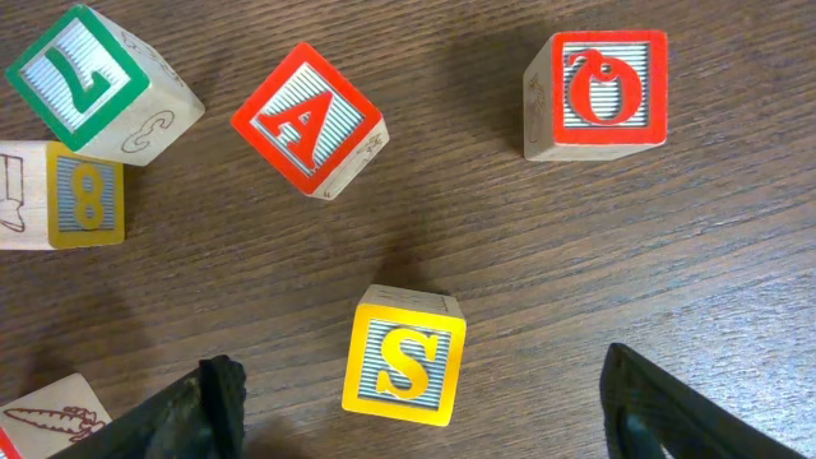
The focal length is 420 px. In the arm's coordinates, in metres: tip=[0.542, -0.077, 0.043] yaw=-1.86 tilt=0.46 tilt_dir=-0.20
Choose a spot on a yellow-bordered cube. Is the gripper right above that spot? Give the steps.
Yellow-bordered cube: pixel (409, 330)
Spot straight below the gripper: (408, 356)
Error right in the image ≈ 0.000 m
Error up in the image ≈ 0.007 m
Image right, in the arm's axes = (cos(yaw), sin(yaw)) = (cos(-1.86), sin(-1.86)) = (-0.285, -0.958)
Image up, in the arm's axes = (-sin(yaw), cos(yaw)) = (0.958, -0.285)
Move = error right × image right + error up × image up = 0.000 × (-0.285, -0.958) + 0.007 × (0.958, -0.285) = (0.007, -0.002) m
New position = tip + move = (0.542, -0.077) + (0.007, -0.002) = (0.549, -0.079) m
Length of the move = √(0.007² + (-0.002)²) = 0.007 m
Lined up (within 0.02 m)? 0.007 < 0.02, so yes
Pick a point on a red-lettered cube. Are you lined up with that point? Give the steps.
Red-lettered cube: pixel (307, 120)
Spot straight below the gripper: (408, 356)
Error right in the image ≈ -0.028 m
Error up in the image ≈ 0.064 m
Image right, in the arm's axes = (cos(yaw), sin(yaw)) = (cos(-1.86), sin(-1.86)) = (-0.285, -0.958)
Image up, in the arm's axes = (-sin(yaw), cos(yaw)) = (0.958, -0.285)
Move = error right × image right + error up × image up = -0.028 × (-0.285, -0.958) + 0.064 × (0.958, -0.285) = (0.069, 0.009) m
New position = tip + move = (0.542, -0.077) + (0.069, 0.009) = (0.611, -0.068) m
Length of the move = √(0.069² + 0.009²) = 0.070 m
Lined up (within 0.02 m)? 0.070 ≥ 0.02, so no
